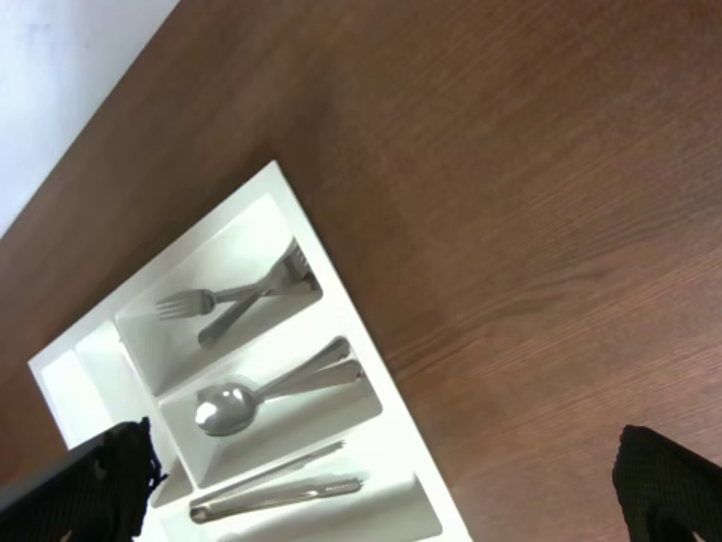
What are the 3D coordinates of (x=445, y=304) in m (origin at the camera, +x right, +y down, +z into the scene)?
(0.069, 0.028, 0.395)

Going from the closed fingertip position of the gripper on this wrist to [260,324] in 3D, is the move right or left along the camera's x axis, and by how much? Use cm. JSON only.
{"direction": "left", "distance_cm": 9.4}

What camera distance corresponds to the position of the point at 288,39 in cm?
43.1

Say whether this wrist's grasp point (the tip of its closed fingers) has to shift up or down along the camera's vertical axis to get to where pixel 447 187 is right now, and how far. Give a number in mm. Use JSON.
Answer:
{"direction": "up", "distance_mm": 100}

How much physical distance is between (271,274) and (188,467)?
8.40 inches

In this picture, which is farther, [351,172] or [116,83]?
[116,83]

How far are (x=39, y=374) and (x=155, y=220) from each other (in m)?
0.24

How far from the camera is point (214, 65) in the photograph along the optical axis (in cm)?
47.2

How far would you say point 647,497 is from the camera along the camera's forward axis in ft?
0.27

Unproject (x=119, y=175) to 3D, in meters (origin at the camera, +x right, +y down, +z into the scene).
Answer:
(-0.269, -0.107, 0.553)

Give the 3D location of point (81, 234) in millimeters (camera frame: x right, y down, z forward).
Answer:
(-335, -44, 596)

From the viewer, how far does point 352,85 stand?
40.8 centimetres

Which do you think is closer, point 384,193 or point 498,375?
point 498,375

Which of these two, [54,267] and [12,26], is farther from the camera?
[54,267]

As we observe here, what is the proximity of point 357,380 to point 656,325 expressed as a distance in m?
0.24

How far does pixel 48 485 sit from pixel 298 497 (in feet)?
1.51

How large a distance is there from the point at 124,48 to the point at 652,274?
1.723 feet

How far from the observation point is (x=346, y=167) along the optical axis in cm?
42.1

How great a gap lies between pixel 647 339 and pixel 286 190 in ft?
0.94

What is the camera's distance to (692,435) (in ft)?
1.07

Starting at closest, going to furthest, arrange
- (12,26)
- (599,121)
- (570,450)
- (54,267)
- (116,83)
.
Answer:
(599,121)
(570,450)
(12,26)
(116,83)
(54,267)

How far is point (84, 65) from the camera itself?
49.5 centimetres

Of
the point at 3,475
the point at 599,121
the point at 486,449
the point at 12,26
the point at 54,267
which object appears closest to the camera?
the point at 599,121

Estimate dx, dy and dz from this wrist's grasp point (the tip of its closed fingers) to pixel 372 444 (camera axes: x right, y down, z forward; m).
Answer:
(0.007, 0.123, 0.348)

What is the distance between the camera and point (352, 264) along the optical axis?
430 millimetres

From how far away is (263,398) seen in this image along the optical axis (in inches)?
19.16

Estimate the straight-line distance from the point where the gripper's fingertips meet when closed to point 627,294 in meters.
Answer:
0.30
